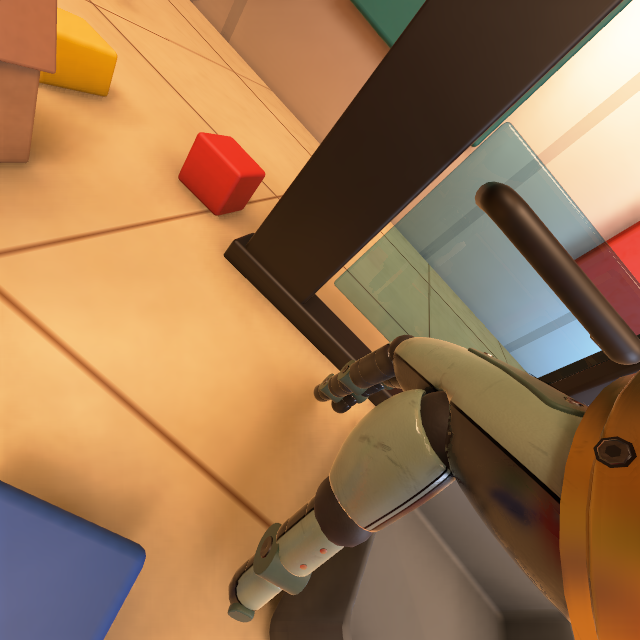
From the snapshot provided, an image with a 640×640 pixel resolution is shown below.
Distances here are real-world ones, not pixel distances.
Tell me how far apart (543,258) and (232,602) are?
19.8cm

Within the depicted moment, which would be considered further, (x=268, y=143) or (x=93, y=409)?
(x=268, y=143)

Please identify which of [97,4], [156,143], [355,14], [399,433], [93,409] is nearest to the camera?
[399,433]

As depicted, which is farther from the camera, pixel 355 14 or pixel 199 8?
pixel 199 8

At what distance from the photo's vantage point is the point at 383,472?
71mm

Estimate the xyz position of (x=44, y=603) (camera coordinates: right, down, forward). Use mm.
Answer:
(-60, 61, 63)

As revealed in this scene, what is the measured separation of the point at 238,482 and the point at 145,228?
0.597 ft

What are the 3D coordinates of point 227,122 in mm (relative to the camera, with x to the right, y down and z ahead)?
(-138, -295, 435)

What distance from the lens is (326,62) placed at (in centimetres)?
73.1

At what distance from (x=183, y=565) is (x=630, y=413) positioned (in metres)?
0.155

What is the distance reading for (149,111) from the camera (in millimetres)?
305

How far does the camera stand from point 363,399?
176 mm

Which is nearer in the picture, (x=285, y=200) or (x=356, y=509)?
(x=356, y=509)

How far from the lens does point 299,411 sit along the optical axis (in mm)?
207

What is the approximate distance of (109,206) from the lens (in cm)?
20.0

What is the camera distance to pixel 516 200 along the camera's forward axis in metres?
0.146

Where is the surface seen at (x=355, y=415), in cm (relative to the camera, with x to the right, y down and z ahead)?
(3.0, 8.1, 24.6)

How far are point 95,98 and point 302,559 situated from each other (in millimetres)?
372

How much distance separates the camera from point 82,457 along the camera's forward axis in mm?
118

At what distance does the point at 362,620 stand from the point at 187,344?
0.178 metres

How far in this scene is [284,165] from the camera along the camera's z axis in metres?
0.495

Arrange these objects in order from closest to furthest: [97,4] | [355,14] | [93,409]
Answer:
[93,409] → [97,4] → [355,14]

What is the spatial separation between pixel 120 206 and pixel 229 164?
0.303 ft
